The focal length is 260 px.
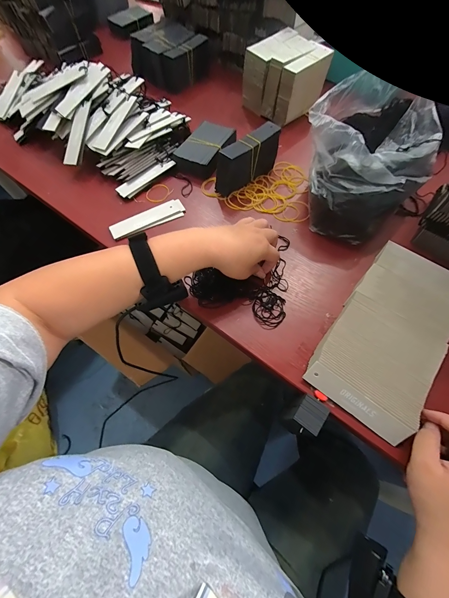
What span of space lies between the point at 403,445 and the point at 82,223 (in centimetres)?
56.7

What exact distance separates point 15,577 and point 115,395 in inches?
36.59

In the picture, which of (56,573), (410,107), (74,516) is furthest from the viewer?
(410,107)

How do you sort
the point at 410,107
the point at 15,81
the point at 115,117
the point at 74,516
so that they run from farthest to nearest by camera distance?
the point at 15,81 > the point at 115,117 > the point at 410,107 > the point at 74,516

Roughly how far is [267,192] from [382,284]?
0.26 meters

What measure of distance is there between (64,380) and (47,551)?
103.7 centimetres

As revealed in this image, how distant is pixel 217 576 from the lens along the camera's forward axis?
0.590 ft

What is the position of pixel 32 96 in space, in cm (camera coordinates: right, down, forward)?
(-38.5, -40.7, 51.5)

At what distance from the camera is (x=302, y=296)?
0.40 meters

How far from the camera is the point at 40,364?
23.3cm

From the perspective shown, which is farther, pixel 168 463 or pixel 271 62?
pixel 271 62

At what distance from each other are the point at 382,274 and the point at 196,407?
16.71 inches

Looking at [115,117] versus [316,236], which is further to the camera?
[115,117]

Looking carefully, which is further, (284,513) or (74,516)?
(284,513)

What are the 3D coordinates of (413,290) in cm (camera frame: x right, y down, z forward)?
(27.2, -1.3, 36.9)

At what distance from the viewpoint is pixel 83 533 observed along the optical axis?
0.530 ft

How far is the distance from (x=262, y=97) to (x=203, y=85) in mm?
208

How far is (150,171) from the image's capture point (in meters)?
0.50

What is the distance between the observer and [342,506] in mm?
468

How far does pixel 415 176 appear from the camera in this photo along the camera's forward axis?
1.253ft

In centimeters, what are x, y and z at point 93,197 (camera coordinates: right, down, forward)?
(-25.2, -19.6, 49.6)

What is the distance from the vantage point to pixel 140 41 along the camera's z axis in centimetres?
62.3

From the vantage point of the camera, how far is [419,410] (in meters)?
0.30
